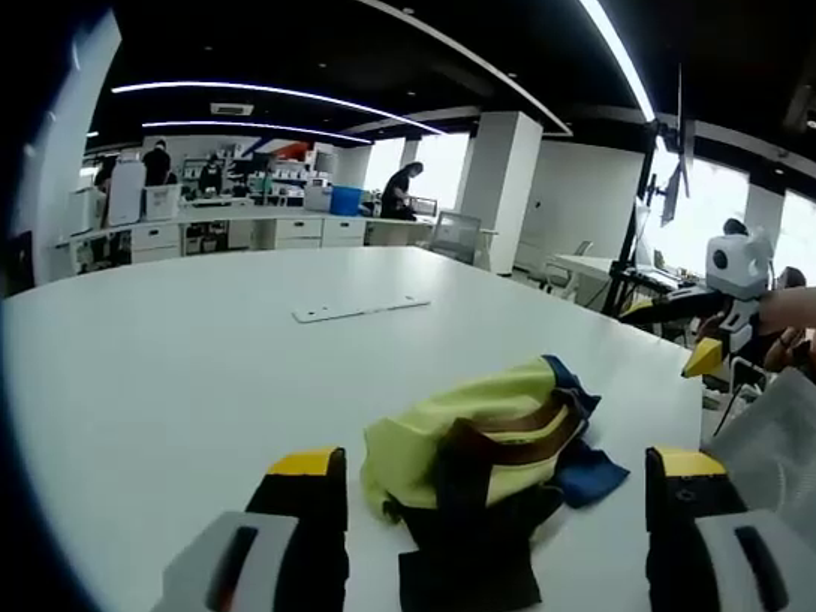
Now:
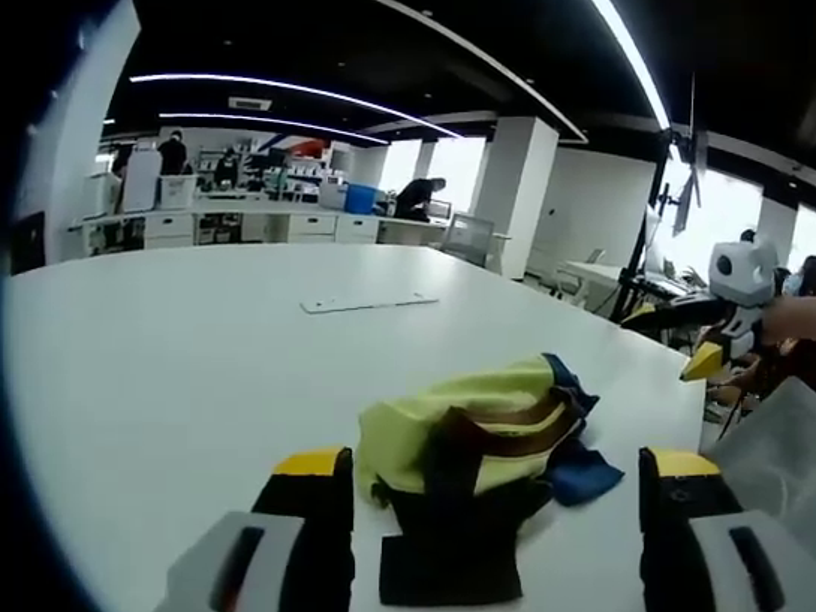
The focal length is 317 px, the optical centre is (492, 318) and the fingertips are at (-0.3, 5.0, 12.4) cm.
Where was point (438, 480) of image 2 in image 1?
[449, 493]
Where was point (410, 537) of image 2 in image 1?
[425, 552]
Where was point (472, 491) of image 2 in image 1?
[484, 502]
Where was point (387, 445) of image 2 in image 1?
[395, 461]
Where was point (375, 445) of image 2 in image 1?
[382, 461]
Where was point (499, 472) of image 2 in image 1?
[509, 481]
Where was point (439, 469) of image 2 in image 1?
[450, 481]
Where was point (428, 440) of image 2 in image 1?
[437, 454]
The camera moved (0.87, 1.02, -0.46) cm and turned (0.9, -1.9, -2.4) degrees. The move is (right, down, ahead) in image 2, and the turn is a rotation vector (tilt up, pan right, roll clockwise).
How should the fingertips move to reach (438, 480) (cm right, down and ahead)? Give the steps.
Match in image 1: (449, 493)
Lens distortion: too large to triangulate
Depth: about 18.7 cm
Right of the camera: about -3.6 cm
Down from the camera: about 10.6 cm
From the fingertips = (right, down, depth) - fingertips = (-3.6, 10.6, 18.7) - (-0.3, 5.0, 12.4) = (-3.3, 5.6, 6.3) cm
If I closed now, would that point be between the fingertips? no
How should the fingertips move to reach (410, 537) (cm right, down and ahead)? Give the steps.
Match in image 1: (425, 552)
Lens distortion: too large to triangulate
Depth: about 16.7 cm
Right of the camera: about -5.4 cm
Down from the camera: about 14.5 cm
From the fingertips = (right, down, depth) - fingertips = (-5.4, 14.5, 16.7) - (-0.3, 5.0, 12.4) = (-5.1, 9.5, 4.3) cm
If I closed now, would that point be between the fingertips? no
